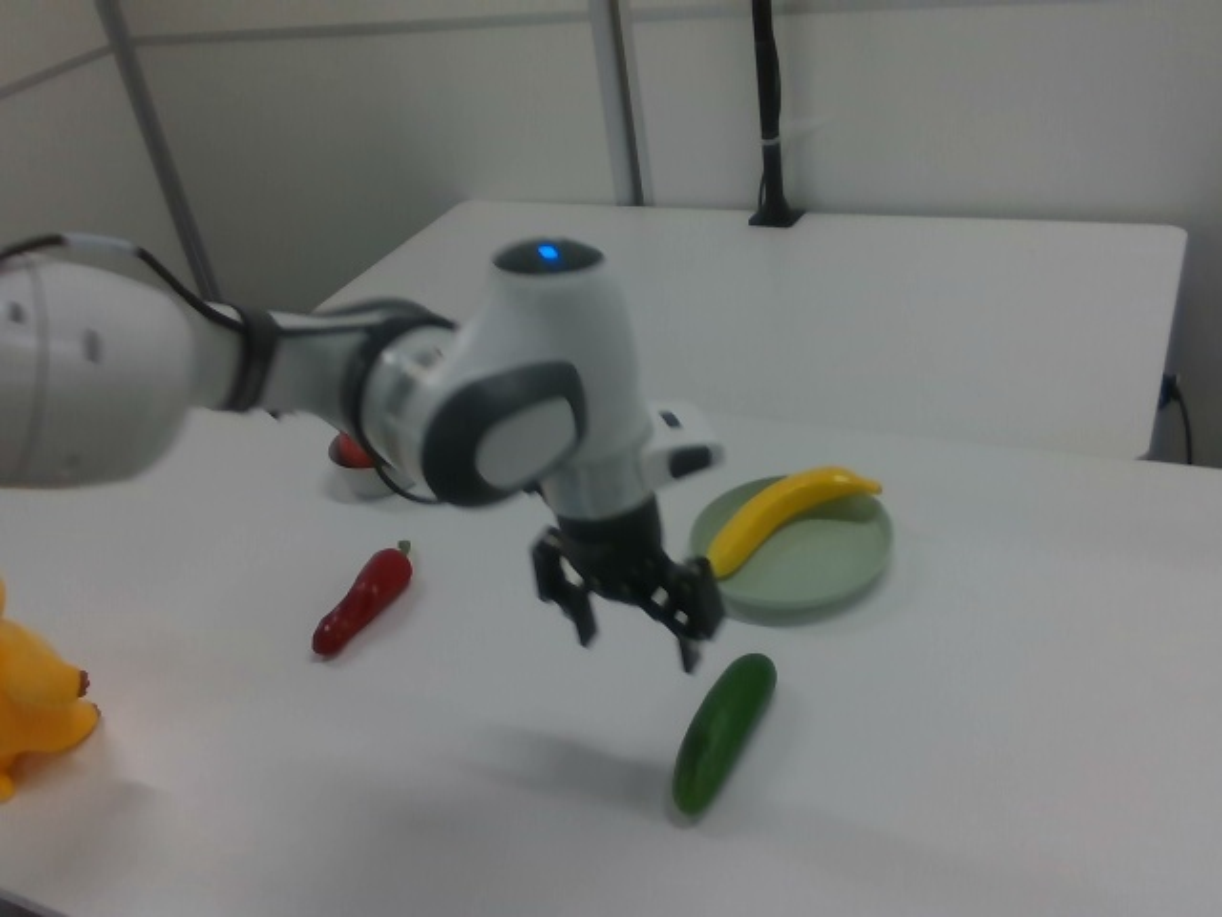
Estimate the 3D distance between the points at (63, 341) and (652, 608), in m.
0.457
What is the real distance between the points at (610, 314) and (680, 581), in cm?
21.1
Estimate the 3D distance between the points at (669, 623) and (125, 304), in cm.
45.4
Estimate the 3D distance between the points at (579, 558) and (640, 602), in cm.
6.2
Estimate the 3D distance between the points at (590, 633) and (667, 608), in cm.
10.3
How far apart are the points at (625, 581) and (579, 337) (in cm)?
21.3
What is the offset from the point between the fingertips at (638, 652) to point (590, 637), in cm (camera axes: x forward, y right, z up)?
2.0, -3.8, 0.9
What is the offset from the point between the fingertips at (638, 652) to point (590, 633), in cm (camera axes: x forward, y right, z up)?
1.9, -3.8, 1.2
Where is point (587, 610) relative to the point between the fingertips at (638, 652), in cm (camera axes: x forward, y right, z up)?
0.8, -4.0, 3.2
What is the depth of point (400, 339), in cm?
71.3
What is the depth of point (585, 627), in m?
0.916
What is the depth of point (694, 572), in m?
0.816
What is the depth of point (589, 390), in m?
0.719
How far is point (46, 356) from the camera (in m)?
0.501
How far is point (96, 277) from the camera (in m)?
0.539
